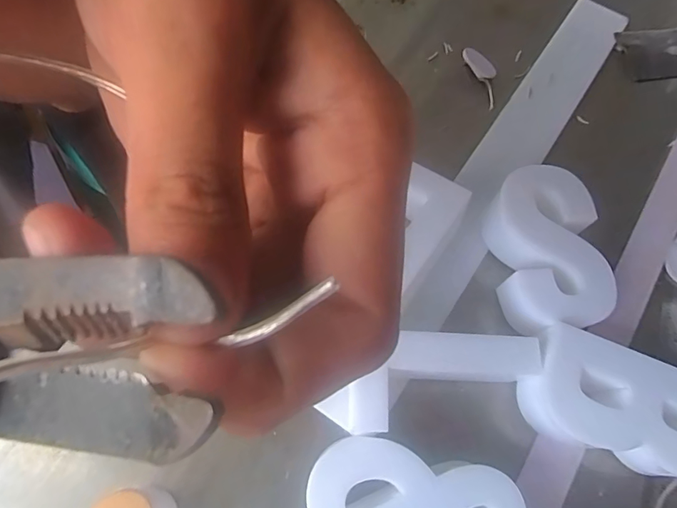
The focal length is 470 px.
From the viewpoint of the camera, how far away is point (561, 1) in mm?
473

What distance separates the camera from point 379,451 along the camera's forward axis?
250mm

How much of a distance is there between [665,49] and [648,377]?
0.33 metres

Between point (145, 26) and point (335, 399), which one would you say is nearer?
point (145, 26)

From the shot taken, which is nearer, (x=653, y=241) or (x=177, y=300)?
(x=177, y=300)

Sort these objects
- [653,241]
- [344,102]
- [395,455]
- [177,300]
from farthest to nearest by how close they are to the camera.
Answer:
1. [653,241]
2. [395,455]
3. [344,102]
4. [177,300]

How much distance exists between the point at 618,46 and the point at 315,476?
1.506ft

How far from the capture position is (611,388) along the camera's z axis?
267 mm

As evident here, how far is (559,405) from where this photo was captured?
26.8 cm

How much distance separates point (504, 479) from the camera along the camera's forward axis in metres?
0.25

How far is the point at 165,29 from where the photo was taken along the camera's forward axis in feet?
0.24

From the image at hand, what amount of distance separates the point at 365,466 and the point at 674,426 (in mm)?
176

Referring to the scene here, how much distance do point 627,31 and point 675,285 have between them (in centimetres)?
25.8

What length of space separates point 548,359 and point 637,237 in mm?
157

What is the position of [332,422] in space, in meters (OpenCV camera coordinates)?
(-0.004, 0.104, 0.291)

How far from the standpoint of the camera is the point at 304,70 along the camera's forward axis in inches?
3.44

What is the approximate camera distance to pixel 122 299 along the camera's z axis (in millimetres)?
65

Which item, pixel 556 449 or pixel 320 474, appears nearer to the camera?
pixel 320 474

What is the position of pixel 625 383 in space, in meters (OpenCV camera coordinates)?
(0.164, 0.074, 0.267)

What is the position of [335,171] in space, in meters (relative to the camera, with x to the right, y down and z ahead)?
(-0.001, -0.015, 0.087)

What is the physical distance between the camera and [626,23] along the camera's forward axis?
0.45 meters

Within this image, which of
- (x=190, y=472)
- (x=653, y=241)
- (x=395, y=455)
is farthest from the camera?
(x=653, y=241)

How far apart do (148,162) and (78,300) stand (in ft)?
0.08
